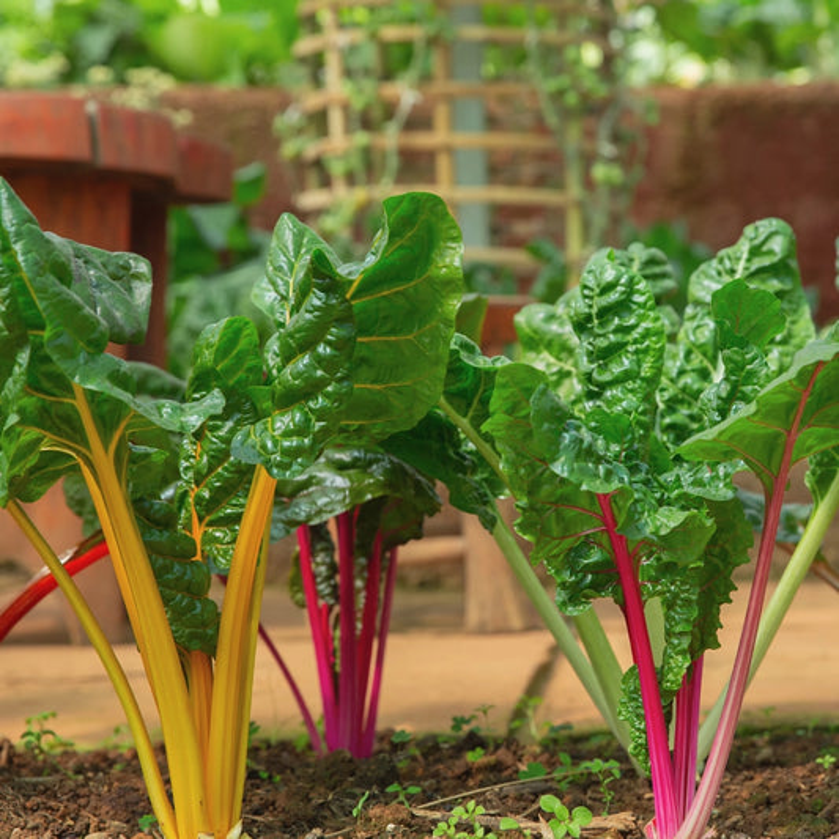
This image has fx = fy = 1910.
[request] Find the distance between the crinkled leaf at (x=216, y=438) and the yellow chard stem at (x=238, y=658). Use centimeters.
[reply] Around 14.2 cm.
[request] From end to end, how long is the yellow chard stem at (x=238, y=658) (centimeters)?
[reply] About 23.6 cm.
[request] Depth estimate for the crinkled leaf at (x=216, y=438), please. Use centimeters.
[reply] The depth is 123.7 cm.
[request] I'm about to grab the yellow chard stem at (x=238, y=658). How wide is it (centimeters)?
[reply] 2.4 cm, roughly.
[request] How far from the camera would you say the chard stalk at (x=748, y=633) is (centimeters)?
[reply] 122.2 cm, roughly.
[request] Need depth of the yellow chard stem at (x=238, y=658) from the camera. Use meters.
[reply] 1.222 m or so.
